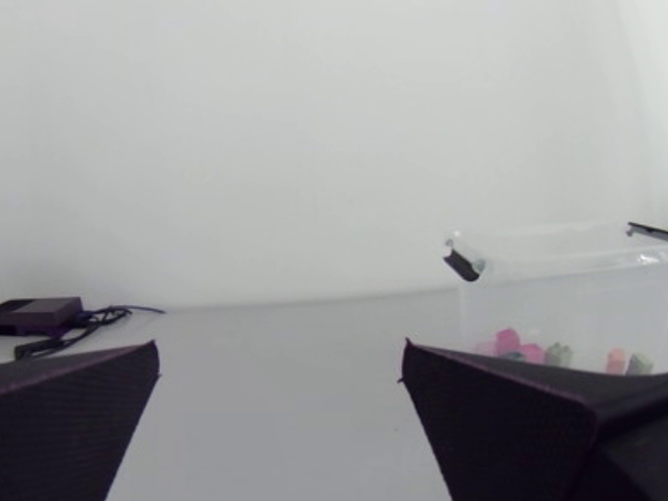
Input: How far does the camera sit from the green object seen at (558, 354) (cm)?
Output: approximately 29.1 centimeters
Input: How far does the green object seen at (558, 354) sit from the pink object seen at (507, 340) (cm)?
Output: approximately 6.3 centimeters
